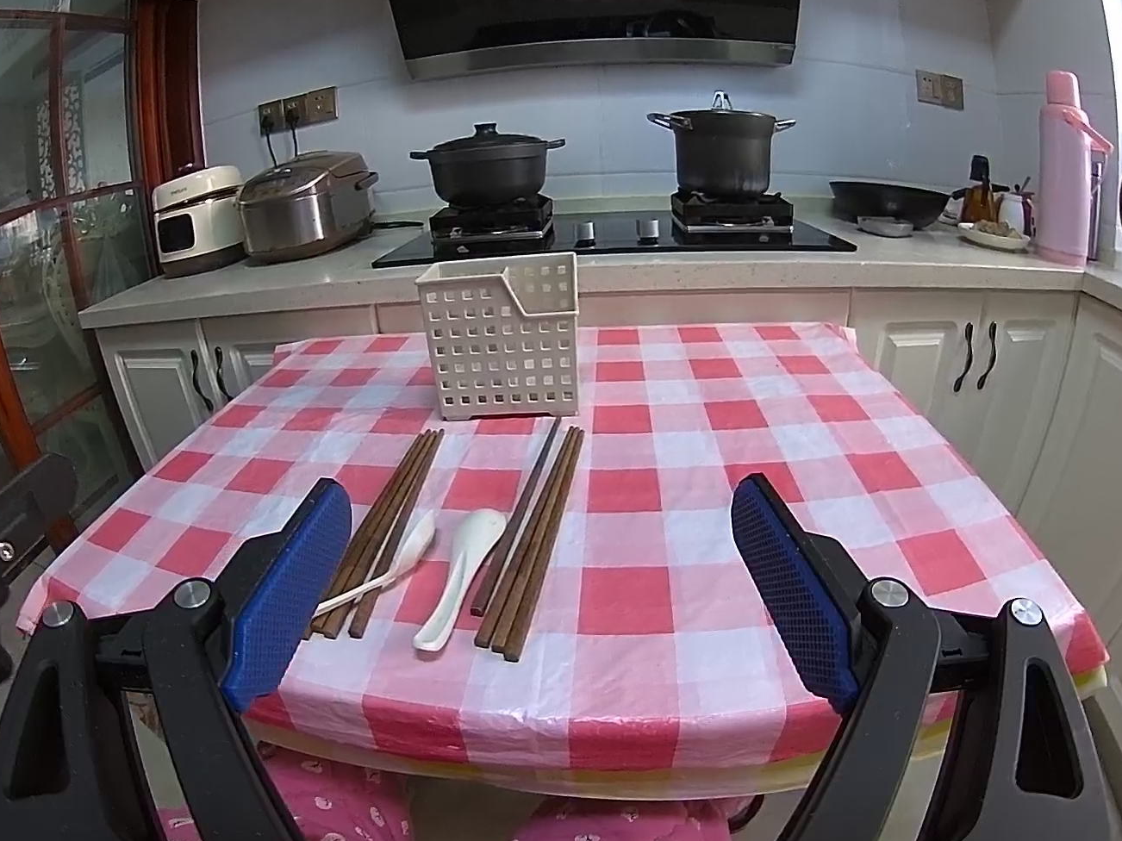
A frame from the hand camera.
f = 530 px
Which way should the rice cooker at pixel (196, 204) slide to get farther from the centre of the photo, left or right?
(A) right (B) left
B
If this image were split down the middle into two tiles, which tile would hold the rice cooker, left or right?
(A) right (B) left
B
